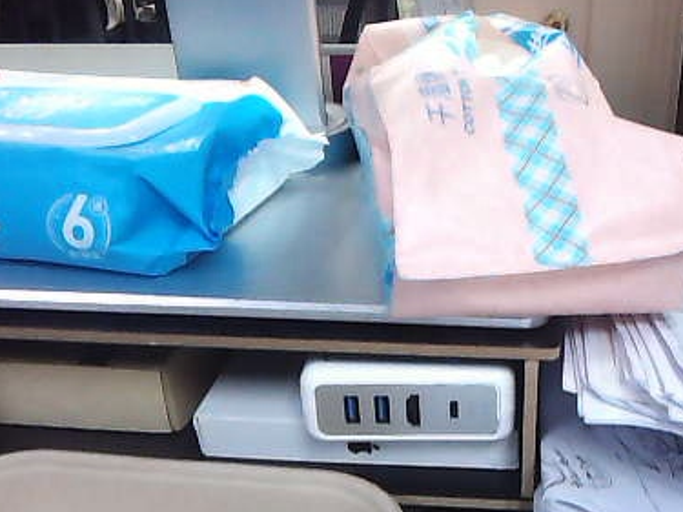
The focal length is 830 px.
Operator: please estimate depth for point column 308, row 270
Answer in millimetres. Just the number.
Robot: 317
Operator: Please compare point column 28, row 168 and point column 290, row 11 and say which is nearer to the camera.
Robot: point column 28, row 168
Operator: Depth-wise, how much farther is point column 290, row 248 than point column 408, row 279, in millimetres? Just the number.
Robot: 86
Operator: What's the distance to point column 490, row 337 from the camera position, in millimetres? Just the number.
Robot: 281
